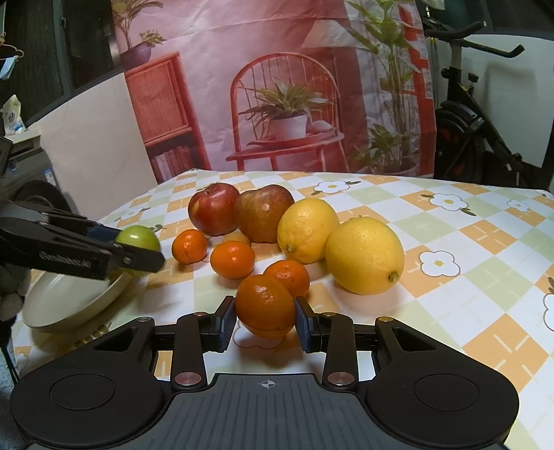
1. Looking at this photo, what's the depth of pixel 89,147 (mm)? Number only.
1001
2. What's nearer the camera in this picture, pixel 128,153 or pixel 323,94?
pixel 323,94
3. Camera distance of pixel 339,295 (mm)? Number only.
193
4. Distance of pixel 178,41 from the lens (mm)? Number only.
681
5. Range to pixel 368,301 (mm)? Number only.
181
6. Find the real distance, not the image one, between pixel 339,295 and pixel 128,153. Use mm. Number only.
1220
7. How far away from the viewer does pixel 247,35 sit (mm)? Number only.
727
